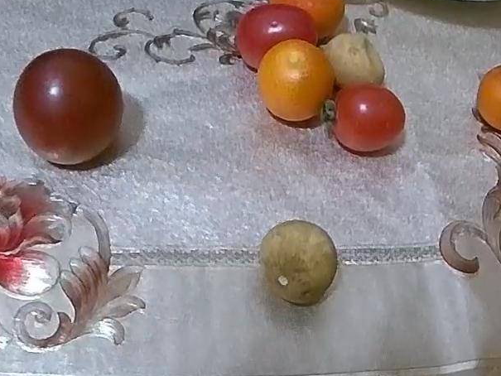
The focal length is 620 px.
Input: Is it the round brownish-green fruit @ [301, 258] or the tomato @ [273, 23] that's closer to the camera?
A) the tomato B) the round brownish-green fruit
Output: B) the round brownish-green fruit
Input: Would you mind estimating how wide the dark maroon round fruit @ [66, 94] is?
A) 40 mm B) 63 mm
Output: A) 40 mm
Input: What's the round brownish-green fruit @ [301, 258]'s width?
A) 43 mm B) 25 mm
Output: B) 25 mm
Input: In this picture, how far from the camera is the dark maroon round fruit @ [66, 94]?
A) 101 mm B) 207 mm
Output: B) 207 mm
